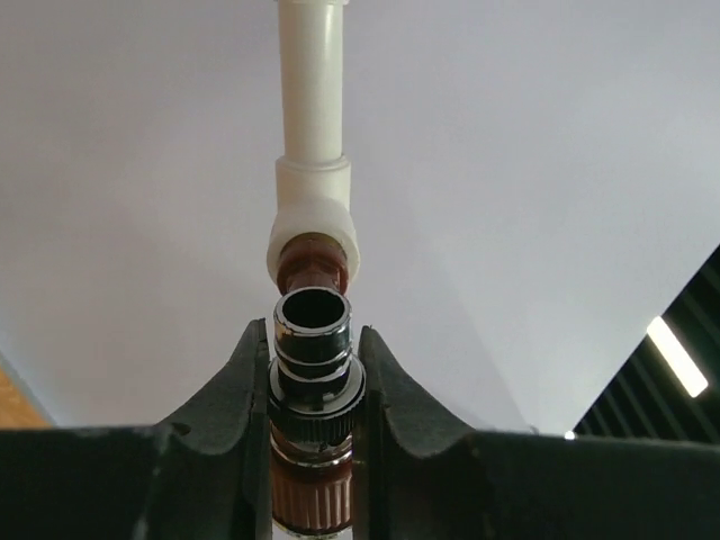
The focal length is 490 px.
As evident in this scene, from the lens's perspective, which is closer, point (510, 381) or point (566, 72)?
point (566, 72)

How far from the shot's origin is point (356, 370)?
11.8cm

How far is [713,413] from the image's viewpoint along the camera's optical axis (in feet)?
6.009

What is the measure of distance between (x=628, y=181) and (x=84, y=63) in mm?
561

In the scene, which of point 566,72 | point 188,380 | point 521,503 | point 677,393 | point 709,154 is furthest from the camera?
point 677,393

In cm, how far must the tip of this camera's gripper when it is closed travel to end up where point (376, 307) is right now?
49.9

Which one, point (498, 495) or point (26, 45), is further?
point (26, 45)

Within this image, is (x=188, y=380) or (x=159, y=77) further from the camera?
(x=188, y=380)

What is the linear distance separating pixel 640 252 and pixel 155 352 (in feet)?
2.160

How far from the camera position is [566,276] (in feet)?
2.172

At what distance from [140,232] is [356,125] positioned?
25.4cm

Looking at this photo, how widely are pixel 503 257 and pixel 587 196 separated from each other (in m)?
0.115

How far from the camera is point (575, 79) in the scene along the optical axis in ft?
1.532

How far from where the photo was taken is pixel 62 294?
547 mm

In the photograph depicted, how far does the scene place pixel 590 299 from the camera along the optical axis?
707mm

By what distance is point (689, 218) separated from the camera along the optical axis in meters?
0.626

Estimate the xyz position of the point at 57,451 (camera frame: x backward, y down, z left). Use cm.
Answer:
(-3.2, 1.3, 2.1)

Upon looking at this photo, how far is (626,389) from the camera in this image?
7.418 ft

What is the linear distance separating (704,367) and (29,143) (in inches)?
85.93

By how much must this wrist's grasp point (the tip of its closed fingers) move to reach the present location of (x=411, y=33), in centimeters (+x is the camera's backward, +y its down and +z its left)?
(-25.4, -21.3, -5.4)

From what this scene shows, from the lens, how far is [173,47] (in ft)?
1.239

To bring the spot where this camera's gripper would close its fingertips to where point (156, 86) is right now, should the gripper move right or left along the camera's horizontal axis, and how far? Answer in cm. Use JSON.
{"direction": "left", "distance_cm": 15.8}

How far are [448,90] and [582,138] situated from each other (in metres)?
0.164

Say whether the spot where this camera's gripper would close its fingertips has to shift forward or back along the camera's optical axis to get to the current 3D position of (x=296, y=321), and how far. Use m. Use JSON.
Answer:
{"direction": "back", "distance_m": 0.035}

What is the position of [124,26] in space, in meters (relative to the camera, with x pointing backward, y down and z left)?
(-0.360, -0.188, 0.182)

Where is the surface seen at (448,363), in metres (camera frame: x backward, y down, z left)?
(-0.765, 0.146, -0.135)

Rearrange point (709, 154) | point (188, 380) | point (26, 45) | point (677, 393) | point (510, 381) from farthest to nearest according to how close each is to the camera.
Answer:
point (677, 393) > point (510, 381) > point (188, 380) > point (709, 154) > point (26, 45)
